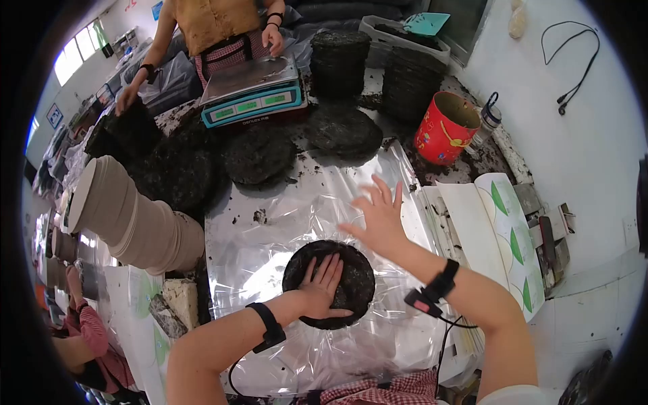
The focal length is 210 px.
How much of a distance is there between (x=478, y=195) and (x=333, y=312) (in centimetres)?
55.6

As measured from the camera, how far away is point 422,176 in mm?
594

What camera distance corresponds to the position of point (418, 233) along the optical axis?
1.687 feet

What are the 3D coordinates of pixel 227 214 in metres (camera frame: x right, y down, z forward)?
(-0.311, 0.025, 0.519)

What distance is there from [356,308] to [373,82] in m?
0.87

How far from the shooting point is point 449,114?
0.61 m

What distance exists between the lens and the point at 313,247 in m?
0.40

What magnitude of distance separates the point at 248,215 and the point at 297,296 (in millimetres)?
280

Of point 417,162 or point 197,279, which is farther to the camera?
point 417,162

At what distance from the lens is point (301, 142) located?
0.63 meters

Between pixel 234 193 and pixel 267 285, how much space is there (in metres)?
0.31

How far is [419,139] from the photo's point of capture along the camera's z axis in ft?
1.98

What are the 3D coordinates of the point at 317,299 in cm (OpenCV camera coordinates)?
(-4.0, 17.4, 35.4)

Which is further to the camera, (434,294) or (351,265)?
(351,265)

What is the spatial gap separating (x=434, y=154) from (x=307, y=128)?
0.40 meters

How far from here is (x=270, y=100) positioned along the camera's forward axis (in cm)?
55.6

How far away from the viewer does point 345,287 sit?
0.42 metres

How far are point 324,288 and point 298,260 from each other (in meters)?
0.09

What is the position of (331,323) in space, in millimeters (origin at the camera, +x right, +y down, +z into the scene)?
(-14, 226, 353)

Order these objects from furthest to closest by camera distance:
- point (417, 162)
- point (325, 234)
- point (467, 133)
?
point (417, 162)
point (467, 133)
point (325, 234)

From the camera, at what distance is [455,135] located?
18.94 inches

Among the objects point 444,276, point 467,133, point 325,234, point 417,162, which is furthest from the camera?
point 417,162

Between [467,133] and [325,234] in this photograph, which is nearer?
[325,234]
